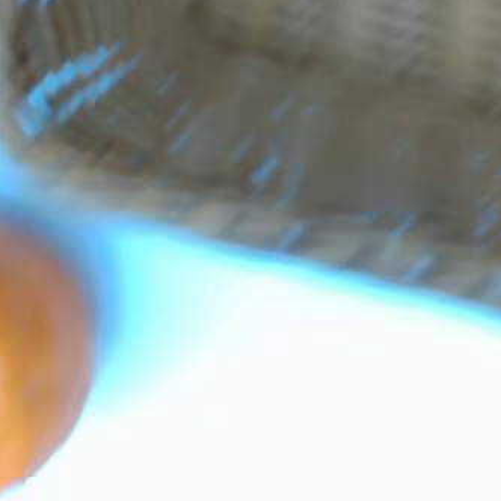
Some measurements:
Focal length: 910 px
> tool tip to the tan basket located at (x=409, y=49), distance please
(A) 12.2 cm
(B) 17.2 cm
(A)
